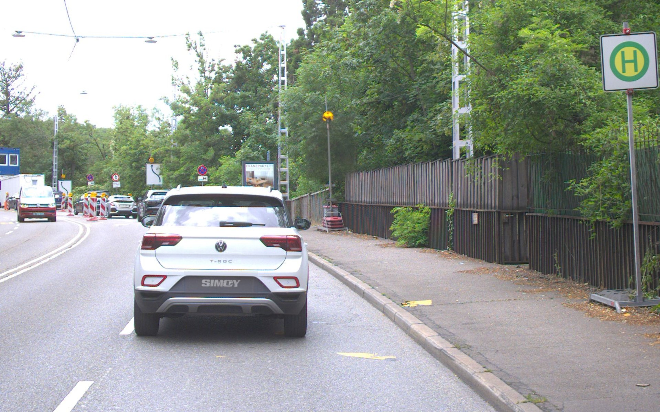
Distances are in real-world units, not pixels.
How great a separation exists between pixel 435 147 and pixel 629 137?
1771 cm

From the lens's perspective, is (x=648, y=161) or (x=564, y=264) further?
(x=564, y=264)

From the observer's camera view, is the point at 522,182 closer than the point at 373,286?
No

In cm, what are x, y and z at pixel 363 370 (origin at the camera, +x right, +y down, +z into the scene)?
(31, 144, 1016)

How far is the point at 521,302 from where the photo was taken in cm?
1429

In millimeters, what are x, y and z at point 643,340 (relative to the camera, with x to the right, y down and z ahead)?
(2858, 1251, 10650)

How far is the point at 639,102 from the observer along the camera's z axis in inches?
593

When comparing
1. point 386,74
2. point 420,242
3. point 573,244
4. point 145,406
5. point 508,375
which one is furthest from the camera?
point 386,74

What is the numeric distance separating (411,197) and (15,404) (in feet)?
73.4

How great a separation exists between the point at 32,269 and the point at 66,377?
13.4m

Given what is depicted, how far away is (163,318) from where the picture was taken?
11108mm

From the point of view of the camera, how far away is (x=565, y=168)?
16759 mm

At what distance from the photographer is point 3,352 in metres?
11.1

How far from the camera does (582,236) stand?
16.2 m

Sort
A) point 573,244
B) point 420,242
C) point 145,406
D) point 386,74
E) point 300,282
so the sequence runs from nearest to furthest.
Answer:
point 145,406
point 300,282
point 573,244
point 420,242
point 386,74

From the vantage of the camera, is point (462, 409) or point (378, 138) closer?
point (462, 409)

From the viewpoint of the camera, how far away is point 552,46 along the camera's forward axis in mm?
14862

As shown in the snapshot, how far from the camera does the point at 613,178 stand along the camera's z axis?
45.6 feet

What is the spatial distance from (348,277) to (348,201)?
59.8 feet

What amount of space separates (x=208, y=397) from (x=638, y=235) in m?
6.97

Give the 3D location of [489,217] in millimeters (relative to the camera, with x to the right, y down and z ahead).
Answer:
(2975, 295, 21640)

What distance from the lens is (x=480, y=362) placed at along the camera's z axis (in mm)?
9874

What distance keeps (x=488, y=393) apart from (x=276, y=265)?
2.97 meters
